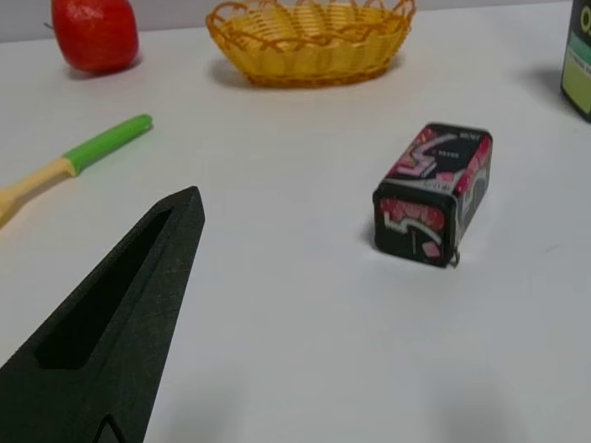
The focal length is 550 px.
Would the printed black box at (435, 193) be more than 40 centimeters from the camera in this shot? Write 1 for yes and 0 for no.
0

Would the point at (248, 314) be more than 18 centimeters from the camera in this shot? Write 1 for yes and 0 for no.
1

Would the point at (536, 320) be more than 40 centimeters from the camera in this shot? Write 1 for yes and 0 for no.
0

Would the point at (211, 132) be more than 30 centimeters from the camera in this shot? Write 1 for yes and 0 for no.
1

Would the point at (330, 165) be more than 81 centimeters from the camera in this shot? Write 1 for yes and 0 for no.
0

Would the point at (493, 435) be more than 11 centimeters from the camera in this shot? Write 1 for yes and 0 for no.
1

